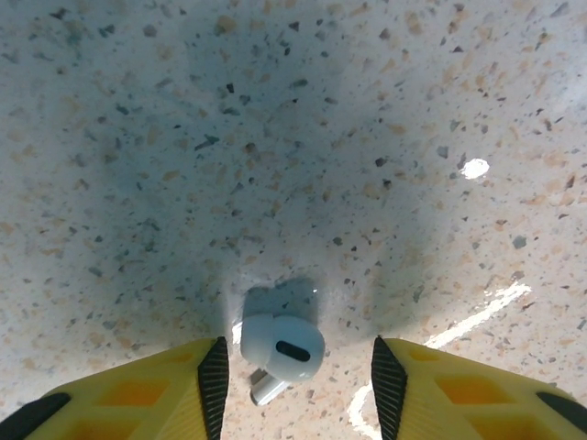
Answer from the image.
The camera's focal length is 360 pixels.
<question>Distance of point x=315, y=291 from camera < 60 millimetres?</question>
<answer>No</answer>
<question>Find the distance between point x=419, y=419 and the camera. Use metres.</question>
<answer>0.060</answer>
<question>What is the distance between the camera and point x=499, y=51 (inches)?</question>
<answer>2.9</answer>
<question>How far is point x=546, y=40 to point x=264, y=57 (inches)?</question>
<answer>2.3</answer>
